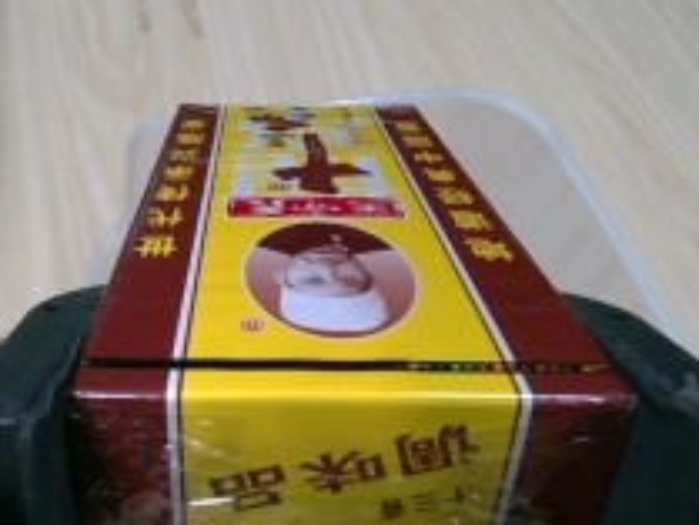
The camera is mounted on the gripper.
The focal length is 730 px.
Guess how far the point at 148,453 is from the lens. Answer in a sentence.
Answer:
Seen from the camera, the point at 148,453 lies at a depth of 70 mm.
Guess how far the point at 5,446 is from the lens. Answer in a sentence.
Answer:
Seen from the camera, the point at 5,446 lies at a depth of 60 mm.
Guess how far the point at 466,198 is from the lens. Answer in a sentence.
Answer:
Seen from the camera, the point at 466,198 lies at a depth of 125 mm.
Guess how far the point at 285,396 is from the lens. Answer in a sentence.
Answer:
Seen from the camera, the point at 285,396 lies at a depth of 70 mm.
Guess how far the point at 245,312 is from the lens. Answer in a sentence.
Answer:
Seen from the camera, the point at 245,312 lies at a depth of 81 mm.
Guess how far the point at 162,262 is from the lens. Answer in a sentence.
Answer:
Seen from the camera, the point at 162,262 lies at a depth of 90 mm.
